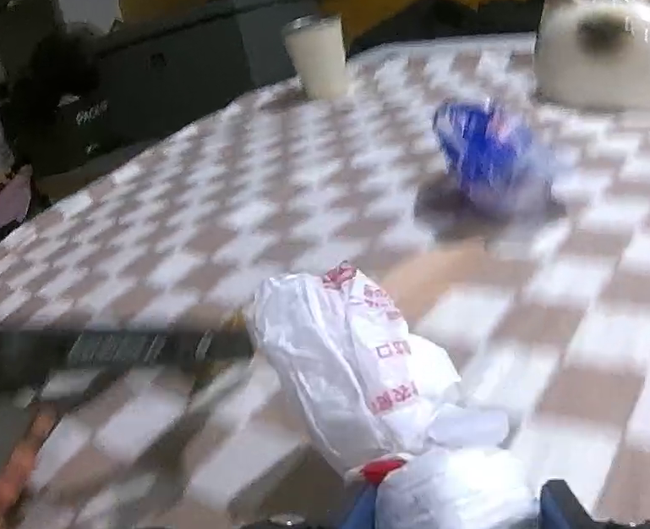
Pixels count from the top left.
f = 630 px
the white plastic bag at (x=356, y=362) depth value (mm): 144
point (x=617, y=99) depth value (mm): 500
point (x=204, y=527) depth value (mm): 222
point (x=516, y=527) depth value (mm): 110
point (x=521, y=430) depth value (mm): 220
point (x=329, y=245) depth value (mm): 410
